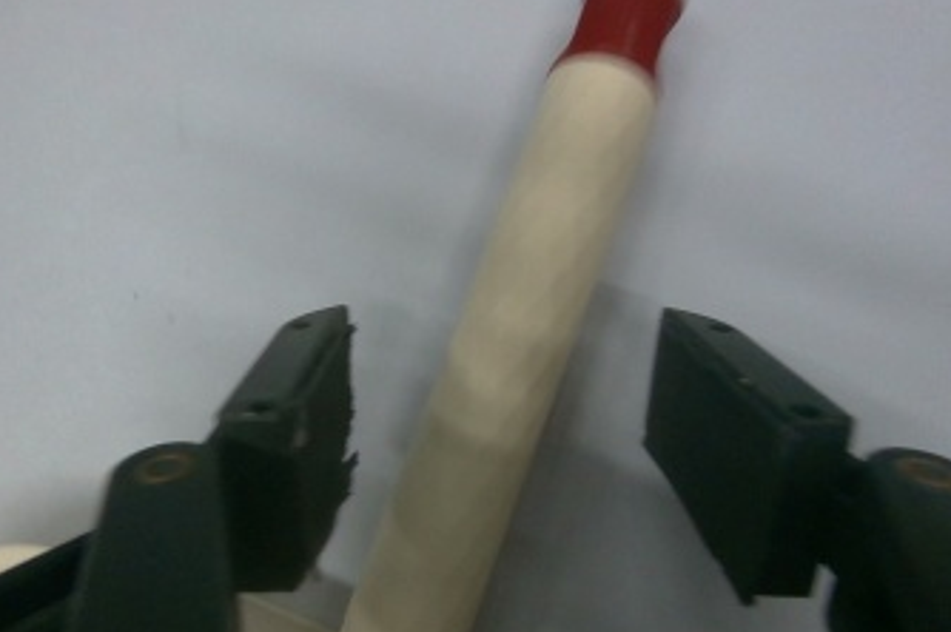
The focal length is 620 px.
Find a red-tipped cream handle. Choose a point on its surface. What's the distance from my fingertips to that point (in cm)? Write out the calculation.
Where the fingertips would meet: at (489, 360), depth ≈ 11.2 cm
Red-tipped cream handle: at (414, 607), depth ≈ 10.9 cm
Forward = object depth − fingertip depth = 10.9 − 11.2 = -0.3 cm
Right of the fingertips ≈ -1.3 cm
Down from the fingertips ≈ 4.4 cm
Straight-line distance = √(forward² + right² + down²) = √((-0.3)² + (-1.3)² + 4.4²) = 4.6 cm
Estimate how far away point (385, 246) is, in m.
0.137
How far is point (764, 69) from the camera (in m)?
0.145
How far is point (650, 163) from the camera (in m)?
0.140
